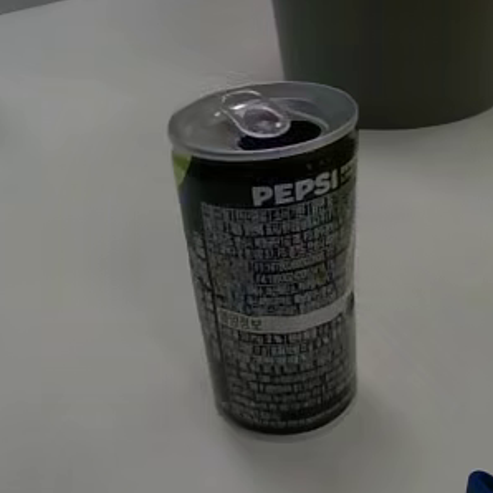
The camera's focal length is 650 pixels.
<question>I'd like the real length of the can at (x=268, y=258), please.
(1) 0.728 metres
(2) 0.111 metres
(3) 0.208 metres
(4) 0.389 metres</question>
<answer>2</answer>
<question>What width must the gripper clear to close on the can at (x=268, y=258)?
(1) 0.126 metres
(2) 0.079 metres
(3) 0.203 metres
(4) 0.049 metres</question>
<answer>4</answer>
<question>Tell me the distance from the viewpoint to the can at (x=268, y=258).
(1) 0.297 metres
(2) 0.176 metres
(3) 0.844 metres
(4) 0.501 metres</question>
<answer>2</answer>
